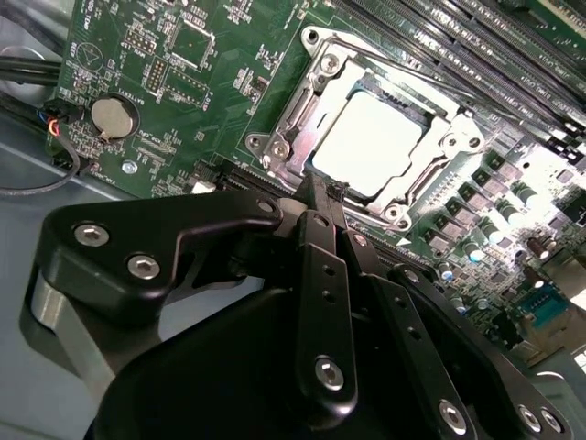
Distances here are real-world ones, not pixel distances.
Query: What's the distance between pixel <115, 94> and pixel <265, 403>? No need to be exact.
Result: My estimate is 16 centimetres.
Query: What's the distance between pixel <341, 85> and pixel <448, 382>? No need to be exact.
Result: My estimate is 13 centimetres.
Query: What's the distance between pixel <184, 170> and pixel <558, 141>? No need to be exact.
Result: My estimate is 19 centimetres.
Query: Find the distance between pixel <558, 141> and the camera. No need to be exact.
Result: Pixel <558, 141> sits about 17 centimetres away.
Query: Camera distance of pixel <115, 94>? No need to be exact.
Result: I'd estimate 17 centimetres.
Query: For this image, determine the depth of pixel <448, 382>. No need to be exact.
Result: About 7 centimetres from the camera.
